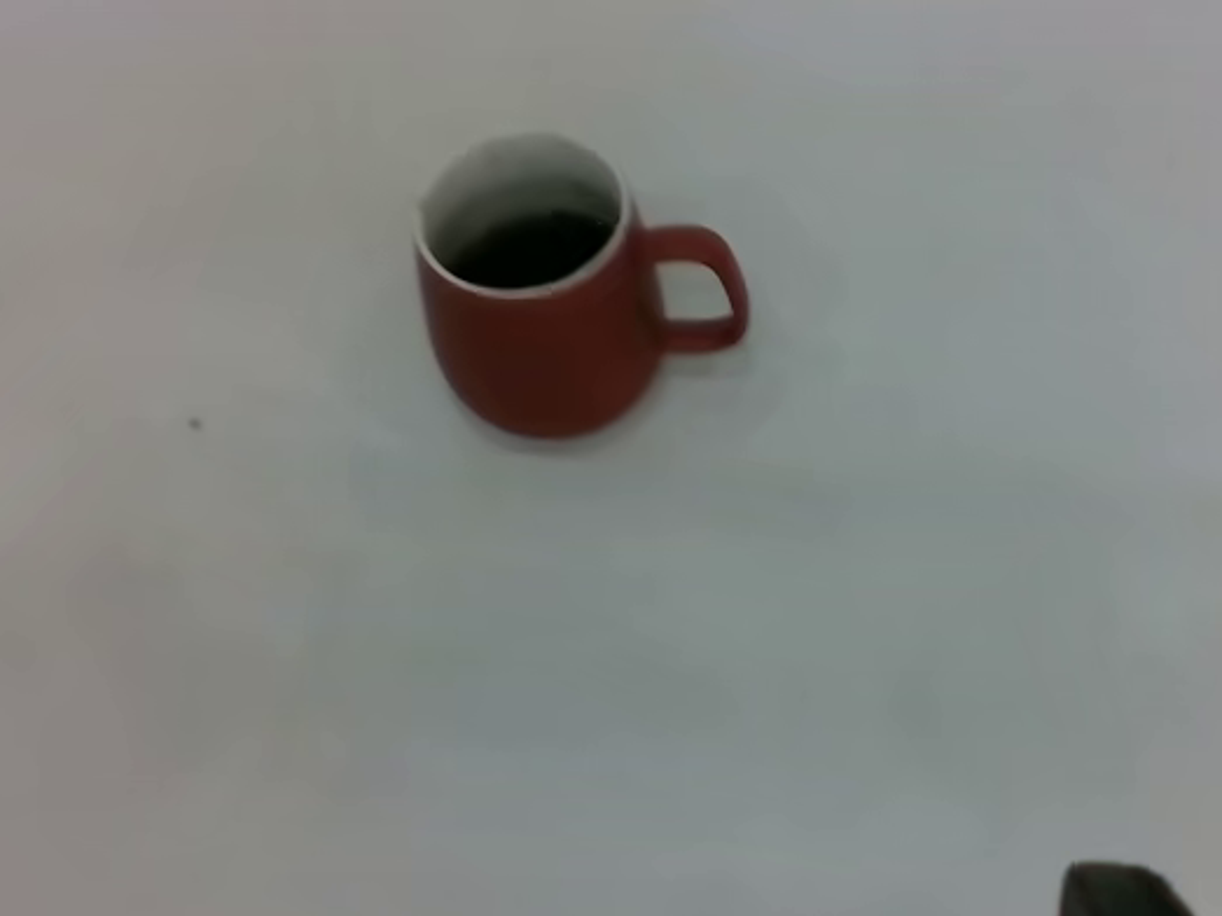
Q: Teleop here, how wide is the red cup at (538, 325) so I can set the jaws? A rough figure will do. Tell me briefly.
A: About 93 millimeters, judging by the image.
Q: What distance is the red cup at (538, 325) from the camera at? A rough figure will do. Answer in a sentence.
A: It's 506 millimeters away.
